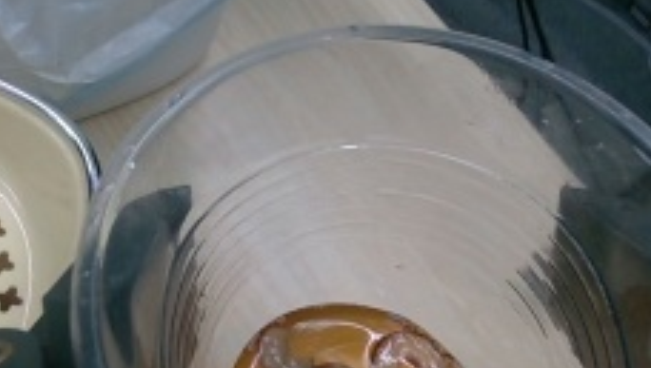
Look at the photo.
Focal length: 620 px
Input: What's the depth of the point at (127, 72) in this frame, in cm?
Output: roughly 27.2 centimetres
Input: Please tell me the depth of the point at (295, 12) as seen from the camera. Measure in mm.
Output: roughly 436 millimetres
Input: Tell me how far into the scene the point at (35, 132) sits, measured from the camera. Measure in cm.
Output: roughly 17.4 centimetres
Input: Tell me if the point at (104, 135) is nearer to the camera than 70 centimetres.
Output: yep
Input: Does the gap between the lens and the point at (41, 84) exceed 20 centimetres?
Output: yep
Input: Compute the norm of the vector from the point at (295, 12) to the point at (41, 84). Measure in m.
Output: roughly 0.221 metres
